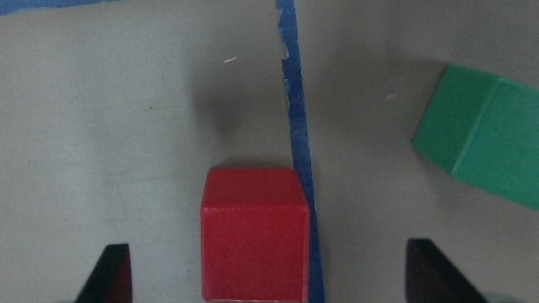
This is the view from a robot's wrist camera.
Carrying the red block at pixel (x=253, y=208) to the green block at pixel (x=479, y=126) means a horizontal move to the right in the frame.
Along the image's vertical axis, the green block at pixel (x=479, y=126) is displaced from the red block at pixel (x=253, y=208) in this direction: up.
